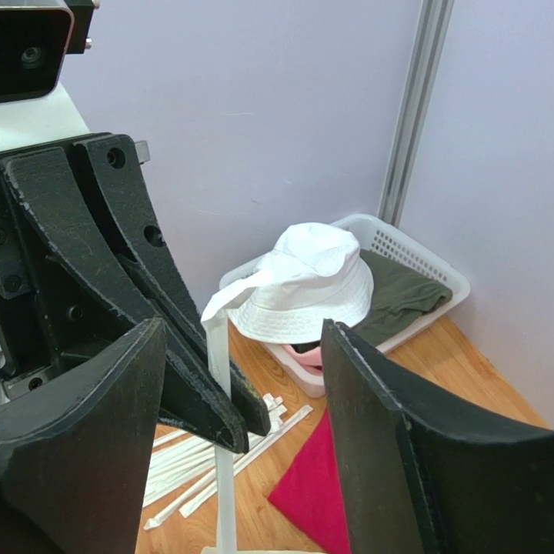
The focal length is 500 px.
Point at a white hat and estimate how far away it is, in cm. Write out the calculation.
Position in the image: (317, 289)
Edge pixels: (277, 240), (319, 339)
Span in pixels = sqrt((319 - 277)^2 + (339 - 240)^2) = 108 px
Actual span: about 16.6 cm
Distance from the camera = focal length * actual span / span in pixels = 500 * 16.6 / 108 = 76.9 cm
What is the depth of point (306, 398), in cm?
77.2
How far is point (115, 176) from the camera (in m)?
0.189
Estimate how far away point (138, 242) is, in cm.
18.7
